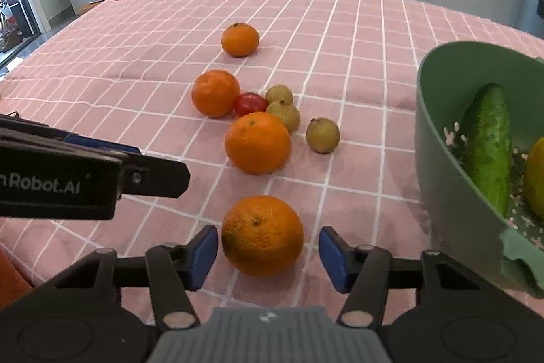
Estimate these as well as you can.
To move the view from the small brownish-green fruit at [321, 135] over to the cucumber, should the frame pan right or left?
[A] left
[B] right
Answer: B
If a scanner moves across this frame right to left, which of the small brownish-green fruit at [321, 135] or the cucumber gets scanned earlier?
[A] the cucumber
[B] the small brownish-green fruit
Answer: A
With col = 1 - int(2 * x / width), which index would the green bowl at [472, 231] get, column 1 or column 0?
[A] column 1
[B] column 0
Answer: B
